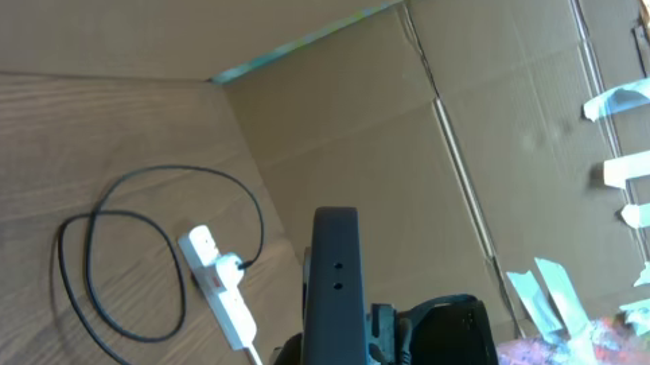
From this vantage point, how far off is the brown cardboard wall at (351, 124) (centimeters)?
99.8 centimeters.
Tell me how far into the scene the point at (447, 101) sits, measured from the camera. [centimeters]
94.6 centimeters.
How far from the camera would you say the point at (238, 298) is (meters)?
0.722 meters.
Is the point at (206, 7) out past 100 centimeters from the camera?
No.
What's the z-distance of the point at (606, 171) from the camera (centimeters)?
90.3 centimeters.
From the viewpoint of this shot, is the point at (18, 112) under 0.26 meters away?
No.
